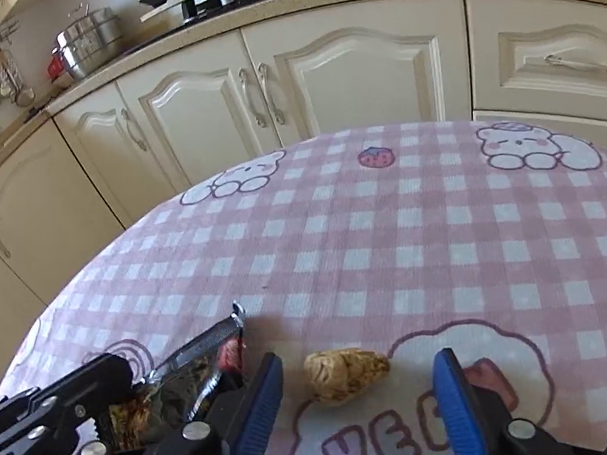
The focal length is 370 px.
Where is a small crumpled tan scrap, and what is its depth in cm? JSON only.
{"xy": [346, 376], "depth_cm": 11.6}
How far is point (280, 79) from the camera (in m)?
0.627
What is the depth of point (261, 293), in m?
0.166
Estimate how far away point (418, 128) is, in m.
0.233
